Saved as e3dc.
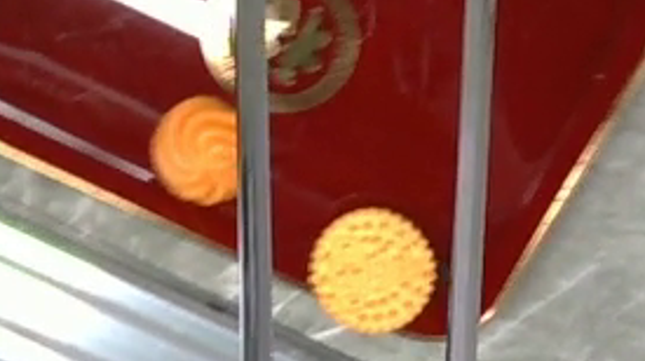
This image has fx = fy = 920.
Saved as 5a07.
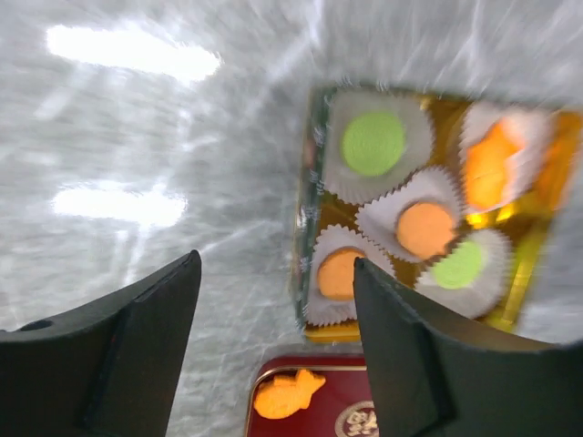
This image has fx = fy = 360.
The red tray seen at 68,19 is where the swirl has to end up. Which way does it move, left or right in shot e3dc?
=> Left.
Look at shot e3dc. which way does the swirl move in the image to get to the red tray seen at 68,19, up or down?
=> Up.
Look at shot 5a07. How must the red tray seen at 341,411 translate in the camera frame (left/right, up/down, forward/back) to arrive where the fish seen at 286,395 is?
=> Left by 5.2 centimetres, up by 3.4 centimetres, back by 3.7 centimetres.
